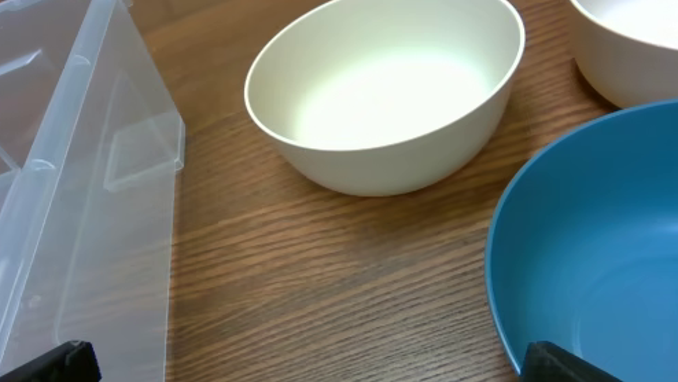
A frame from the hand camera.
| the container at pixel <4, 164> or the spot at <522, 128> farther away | container at pixel <4, 164> |
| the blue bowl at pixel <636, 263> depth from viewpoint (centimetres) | 22.0 |
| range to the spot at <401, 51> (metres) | 0.346 |
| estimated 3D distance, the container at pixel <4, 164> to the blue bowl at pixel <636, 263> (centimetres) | 49.2 |
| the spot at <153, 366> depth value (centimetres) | 23.1 |
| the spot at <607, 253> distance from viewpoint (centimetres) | 22.4 |
